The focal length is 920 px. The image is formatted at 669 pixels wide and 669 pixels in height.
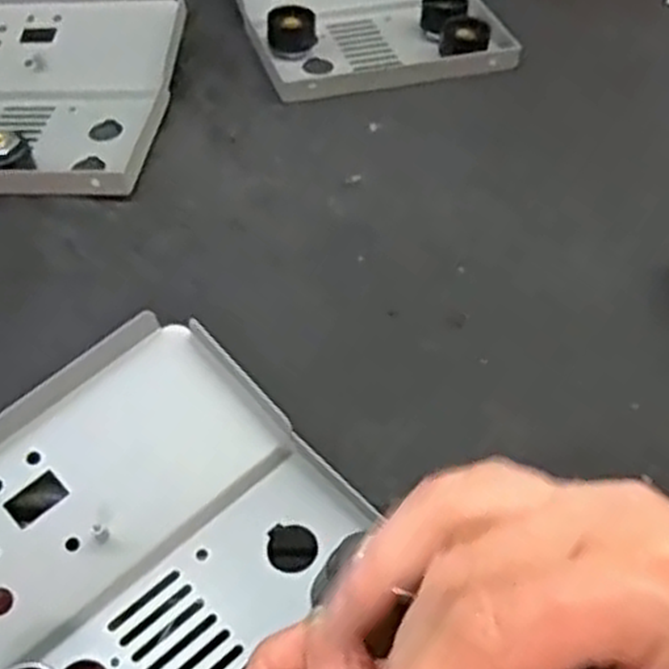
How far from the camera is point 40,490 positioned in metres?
0.356

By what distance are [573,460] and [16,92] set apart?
1.306 ft

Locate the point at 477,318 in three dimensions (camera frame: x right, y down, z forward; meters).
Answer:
(0.067, -0.007, 0.436)

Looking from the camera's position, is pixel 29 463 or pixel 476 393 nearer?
pixel 29 463

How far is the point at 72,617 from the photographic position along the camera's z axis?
13.13 inches

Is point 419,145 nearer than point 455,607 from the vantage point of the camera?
No

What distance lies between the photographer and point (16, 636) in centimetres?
32.7

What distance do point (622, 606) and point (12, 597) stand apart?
0.240 metres

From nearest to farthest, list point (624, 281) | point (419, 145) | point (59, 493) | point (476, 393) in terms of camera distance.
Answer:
point (59, 493)
point (476, 393)
point (624, 281)
point (419, 145)

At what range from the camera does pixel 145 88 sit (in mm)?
545

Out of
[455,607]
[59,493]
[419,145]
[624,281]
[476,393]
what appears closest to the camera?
[455,607]

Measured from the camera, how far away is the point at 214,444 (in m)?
0.370

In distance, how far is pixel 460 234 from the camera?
478 millimetres

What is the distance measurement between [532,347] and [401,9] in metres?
0.314

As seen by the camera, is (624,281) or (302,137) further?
(302,137)

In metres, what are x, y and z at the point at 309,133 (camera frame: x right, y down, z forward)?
(-0.015, -0.117, 0.542)

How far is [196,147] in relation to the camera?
0.528 m

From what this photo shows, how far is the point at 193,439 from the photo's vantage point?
0.371m

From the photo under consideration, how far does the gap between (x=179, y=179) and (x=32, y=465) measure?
0.666ft

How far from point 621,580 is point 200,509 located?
207 mm

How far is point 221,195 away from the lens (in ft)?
1.637

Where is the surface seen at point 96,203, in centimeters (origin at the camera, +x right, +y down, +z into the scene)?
(-12.5, -6.9, 48.4)

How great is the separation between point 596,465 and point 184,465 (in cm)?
17.0
